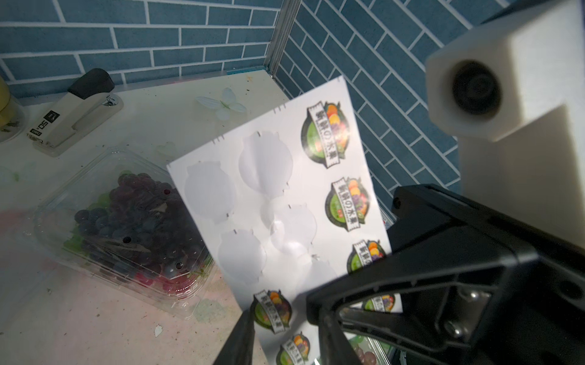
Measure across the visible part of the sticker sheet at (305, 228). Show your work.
Physical size: about 7.6 cm
Edges: (222, 271), (374, 194)
Apparent size = sqrt((374 - 222)^2 + (271 - 194)^2) = 170 px
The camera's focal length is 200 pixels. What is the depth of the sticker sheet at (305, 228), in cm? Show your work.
Depth = focal length * physical size / apparent size = 200 * 7.6 / 170 = 8.9 cm
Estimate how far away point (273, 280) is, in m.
0.097
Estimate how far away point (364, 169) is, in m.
0.086
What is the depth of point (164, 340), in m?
0.274
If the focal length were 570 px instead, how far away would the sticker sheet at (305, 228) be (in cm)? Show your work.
Depth = focal length * physical size / apparent size = 570 * 7.6 / 170 = 25.5 cm
